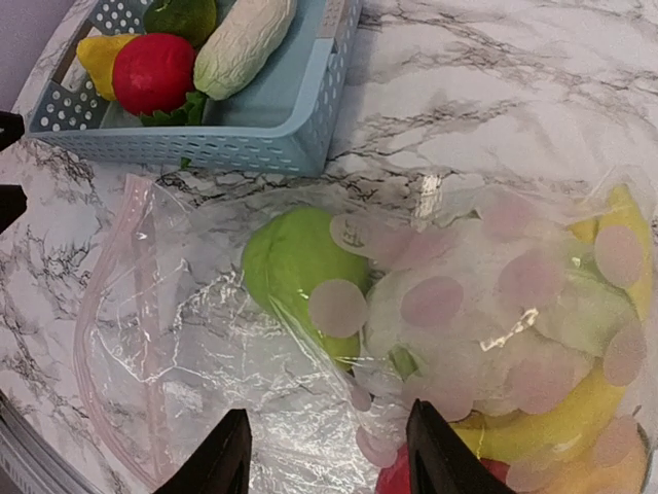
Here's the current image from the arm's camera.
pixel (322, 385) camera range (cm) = 21.9
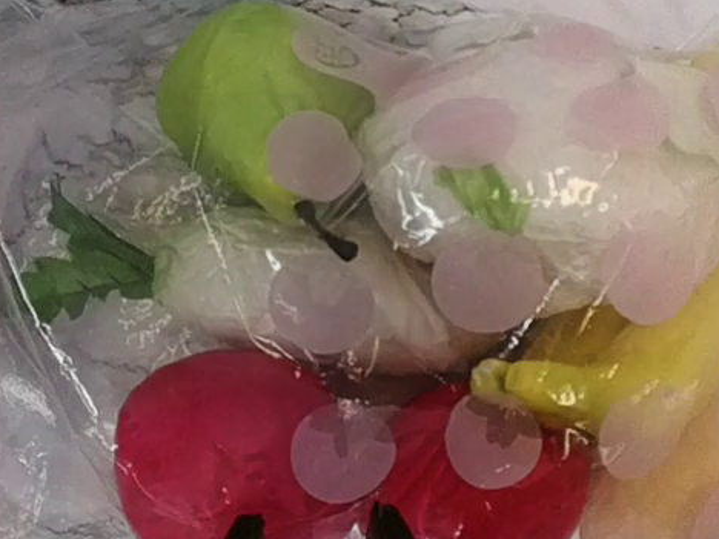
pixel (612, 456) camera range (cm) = 12.0
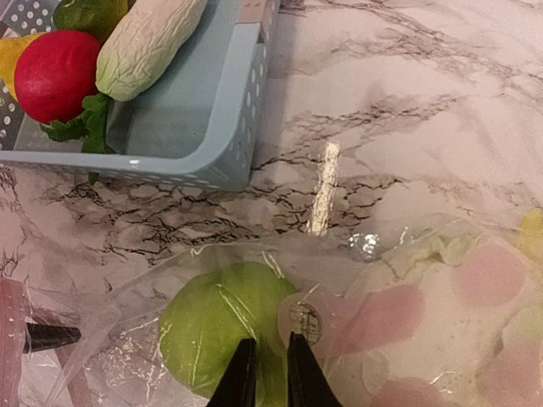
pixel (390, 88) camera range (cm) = 17.4
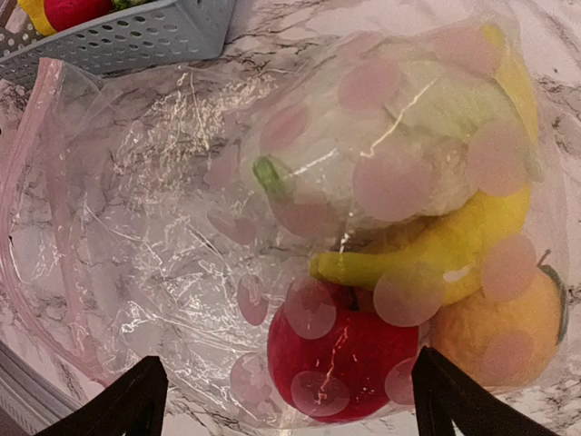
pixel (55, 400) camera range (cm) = 23.7
